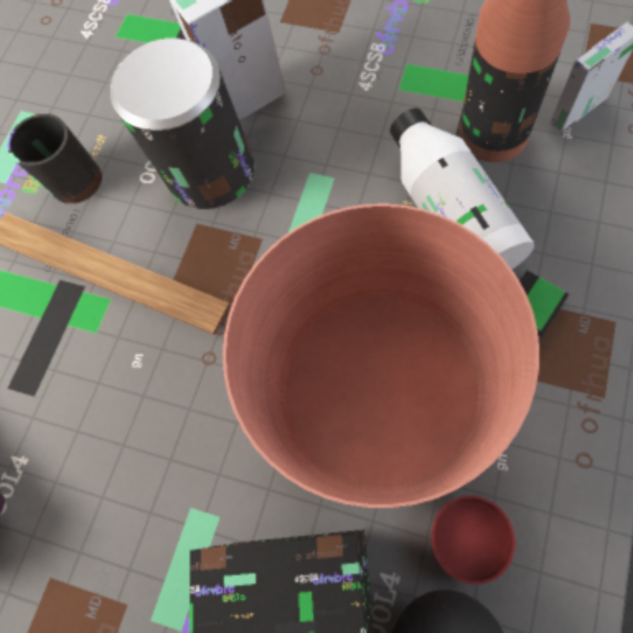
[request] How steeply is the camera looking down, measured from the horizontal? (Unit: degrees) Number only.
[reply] 69
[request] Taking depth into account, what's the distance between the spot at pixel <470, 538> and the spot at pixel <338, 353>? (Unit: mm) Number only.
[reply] 151
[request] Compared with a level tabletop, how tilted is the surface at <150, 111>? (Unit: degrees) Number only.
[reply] 1
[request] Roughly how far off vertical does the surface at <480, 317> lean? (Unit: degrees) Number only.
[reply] 9
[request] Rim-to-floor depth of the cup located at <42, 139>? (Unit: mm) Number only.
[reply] 55
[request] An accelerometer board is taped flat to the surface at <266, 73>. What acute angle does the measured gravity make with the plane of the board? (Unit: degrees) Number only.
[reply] 0
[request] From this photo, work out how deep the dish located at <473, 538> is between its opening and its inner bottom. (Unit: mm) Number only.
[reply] 10
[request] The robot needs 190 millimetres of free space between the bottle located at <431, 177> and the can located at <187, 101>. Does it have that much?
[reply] no
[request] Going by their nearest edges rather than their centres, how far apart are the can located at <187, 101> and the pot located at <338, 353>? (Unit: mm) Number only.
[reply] 113
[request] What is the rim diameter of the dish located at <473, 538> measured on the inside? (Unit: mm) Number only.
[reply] 49
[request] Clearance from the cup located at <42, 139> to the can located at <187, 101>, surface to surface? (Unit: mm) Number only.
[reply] 56
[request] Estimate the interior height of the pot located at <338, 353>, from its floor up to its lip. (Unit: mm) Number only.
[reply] 109
